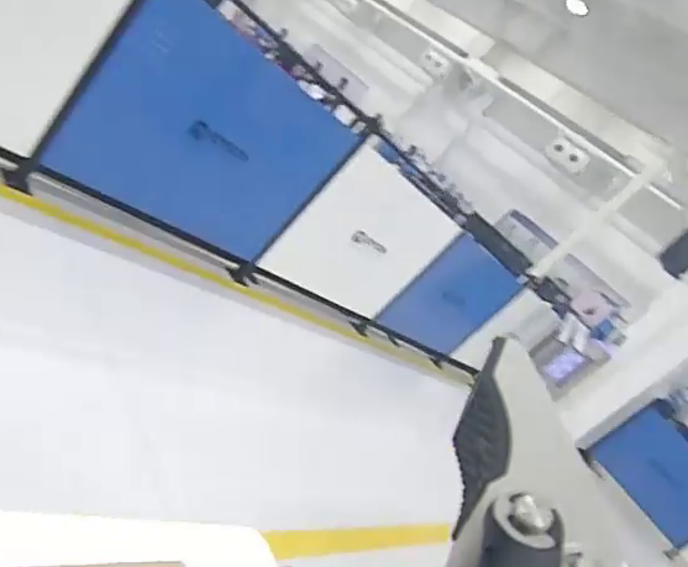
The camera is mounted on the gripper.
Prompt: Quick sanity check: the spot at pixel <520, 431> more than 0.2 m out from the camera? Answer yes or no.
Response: No

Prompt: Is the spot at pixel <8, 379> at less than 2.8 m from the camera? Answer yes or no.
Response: Yes

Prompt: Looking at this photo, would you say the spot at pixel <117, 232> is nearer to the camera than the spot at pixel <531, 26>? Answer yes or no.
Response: Yes

